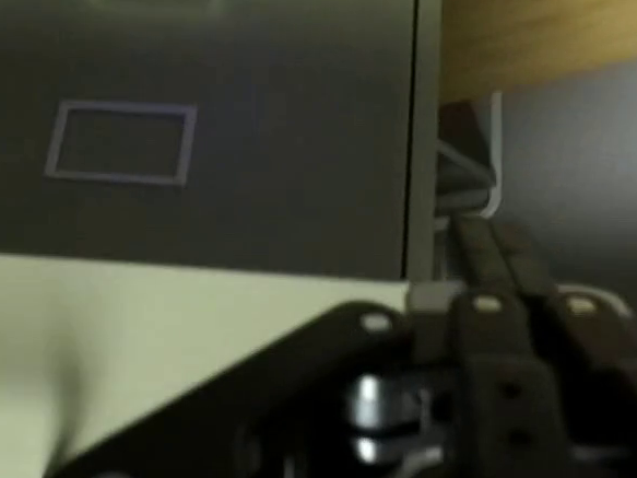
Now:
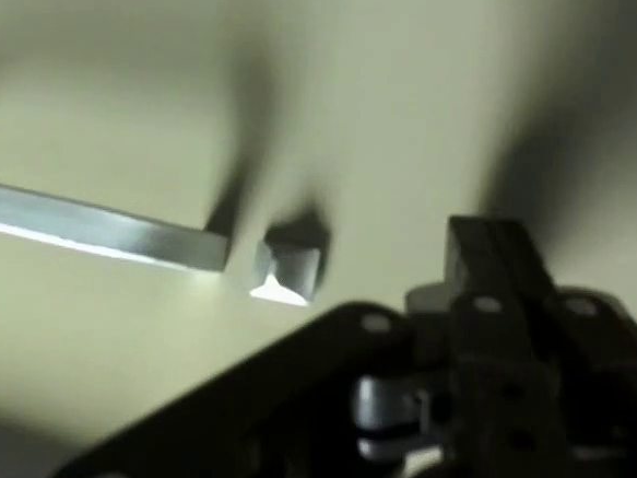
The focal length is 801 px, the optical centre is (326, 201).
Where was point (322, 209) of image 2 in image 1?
hidden
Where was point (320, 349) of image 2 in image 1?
on the gripper
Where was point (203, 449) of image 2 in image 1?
on the gripper
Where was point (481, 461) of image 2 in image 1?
on the gripper
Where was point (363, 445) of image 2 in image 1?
moved
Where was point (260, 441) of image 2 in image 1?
on the gripper
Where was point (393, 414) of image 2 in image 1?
on the gripper
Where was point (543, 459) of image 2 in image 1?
on the gripper
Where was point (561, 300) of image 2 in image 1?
on the gripper
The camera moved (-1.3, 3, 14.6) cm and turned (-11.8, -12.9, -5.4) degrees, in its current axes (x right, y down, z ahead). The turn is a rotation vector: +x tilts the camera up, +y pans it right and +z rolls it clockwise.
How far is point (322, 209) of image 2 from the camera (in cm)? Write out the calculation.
Same point in image 1: hidden, so can't triangulate
Depth by eye ~ 21.3 cm
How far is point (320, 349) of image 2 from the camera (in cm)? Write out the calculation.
Same point in image 1: it moves with the camera, so can't triangulate
Depth by eye ~ 11.3 cm
